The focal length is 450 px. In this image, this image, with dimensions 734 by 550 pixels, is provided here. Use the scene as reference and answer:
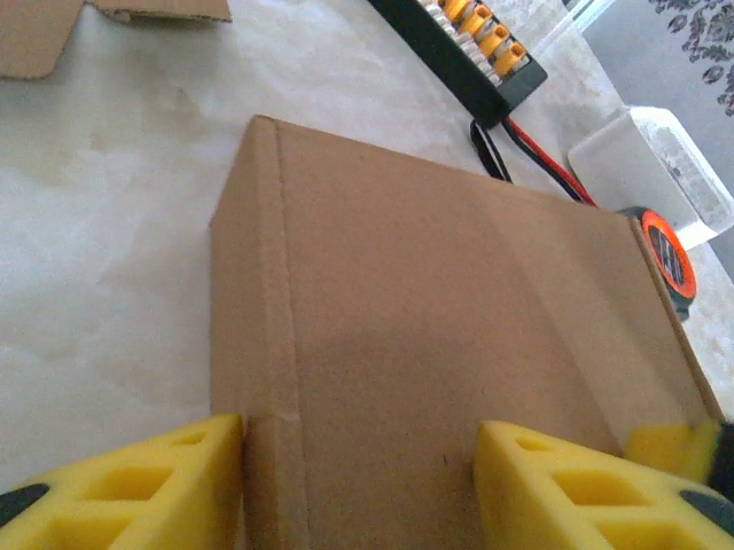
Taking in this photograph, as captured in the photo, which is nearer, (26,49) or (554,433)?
(554,433)

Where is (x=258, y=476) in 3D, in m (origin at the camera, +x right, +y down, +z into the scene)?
(-0.018, 0.036, 0.081)

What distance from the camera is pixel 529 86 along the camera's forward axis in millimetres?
254

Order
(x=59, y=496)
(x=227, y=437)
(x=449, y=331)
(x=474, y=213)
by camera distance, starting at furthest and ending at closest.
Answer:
1. (x=474, y=213)
2. (x=449, y=331)
3. (x=227, y=437)
4. (x=59, y=496)

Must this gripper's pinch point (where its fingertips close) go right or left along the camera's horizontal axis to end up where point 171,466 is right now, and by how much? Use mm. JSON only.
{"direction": "left", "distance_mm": 31}

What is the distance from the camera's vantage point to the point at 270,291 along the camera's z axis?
0.089m

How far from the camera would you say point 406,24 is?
0.241 meters

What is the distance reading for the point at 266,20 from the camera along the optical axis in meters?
0.196

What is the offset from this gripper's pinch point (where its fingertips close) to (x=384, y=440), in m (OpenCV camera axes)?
(0.004, -0.004, -0.008)

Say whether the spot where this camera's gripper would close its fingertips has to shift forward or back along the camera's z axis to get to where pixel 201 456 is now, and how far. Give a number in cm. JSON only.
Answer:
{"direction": "back", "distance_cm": 2.0}

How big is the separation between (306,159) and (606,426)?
10.3 cm

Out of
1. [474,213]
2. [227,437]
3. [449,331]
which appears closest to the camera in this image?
[227,437]

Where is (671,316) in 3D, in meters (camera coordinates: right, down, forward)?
(0.108, 0.013, 0.154)

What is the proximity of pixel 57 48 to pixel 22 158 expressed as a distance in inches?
1.49

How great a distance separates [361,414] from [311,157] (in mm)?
61

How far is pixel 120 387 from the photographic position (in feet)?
0.367

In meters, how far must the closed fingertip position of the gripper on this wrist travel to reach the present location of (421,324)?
0.028

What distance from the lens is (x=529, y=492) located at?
6.7 cm

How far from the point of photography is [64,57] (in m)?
0.141

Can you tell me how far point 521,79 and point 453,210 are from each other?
17.1cm

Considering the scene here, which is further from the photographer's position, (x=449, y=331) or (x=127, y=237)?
(x=127, y=237)

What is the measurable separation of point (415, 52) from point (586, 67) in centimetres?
20.5

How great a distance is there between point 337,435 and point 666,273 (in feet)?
0.614

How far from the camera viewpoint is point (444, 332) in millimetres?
104

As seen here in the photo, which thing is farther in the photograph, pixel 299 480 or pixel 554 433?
pixel 554 433

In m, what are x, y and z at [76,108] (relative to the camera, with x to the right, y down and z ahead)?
(-0.087, -0.052, 0.136)

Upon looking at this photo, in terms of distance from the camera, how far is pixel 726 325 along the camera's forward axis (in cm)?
29.4
